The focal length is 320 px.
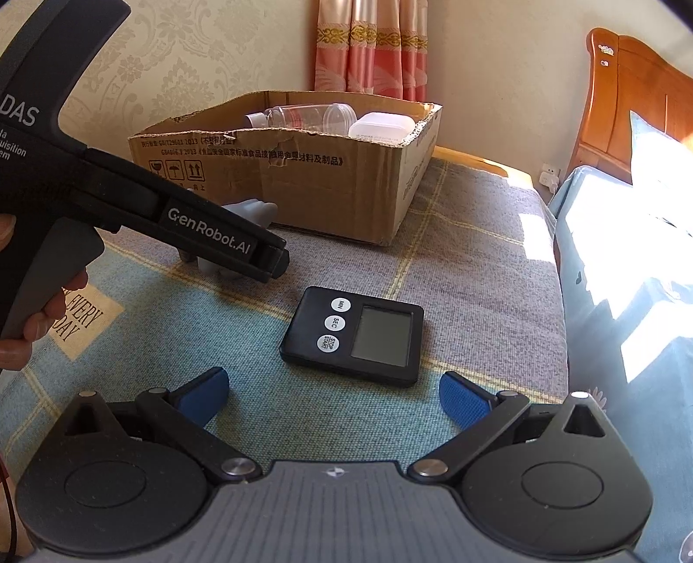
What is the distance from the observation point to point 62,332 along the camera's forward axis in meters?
0.160

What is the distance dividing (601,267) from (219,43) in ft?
3.312

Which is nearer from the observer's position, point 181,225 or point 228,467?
point 228,467

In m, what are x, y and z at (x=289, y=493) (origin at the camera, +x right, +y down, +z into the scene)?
(-0.010, 0.037, 0.048)

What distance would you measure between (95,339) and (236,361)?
0.339 ft

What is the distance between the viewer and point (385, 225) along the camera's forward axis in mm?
216

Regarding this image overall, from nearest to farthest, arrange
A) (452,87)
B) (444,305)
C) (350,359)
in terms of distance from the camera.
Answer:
(350,359)
(444,305)
(452,87)

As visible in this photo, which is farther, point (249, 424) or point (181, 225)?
point (249, 424)

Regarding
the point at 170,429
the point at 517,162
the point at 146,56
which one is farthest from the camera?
the point at 517,162

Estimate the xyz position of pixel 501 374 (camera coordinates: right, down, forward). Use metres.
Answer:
(0.085, 0.050, 0.159)

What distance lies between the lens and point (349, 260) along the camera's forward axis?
0.741ft

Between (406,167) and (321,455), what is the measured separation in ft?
0.587

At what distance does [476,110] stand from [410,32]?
19.17 inches

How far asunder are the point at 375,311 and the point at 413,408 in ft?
0.189

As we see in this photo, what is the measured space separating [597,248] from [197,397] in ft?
3.136

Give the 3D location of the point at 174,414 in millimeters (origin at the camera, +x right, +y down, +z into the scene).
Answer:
(-45, 34, 71)

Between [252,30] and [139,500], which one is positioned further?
[252,30]

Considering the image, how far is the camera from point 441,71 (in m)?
1.115

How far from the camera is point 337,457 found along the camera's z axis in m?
0.125

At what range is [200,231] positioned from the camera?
10.1cm

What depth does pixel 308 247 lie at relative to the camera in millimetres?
236

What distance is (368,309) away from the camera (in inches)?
7.05

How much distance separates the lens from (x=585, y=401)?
7.2cm
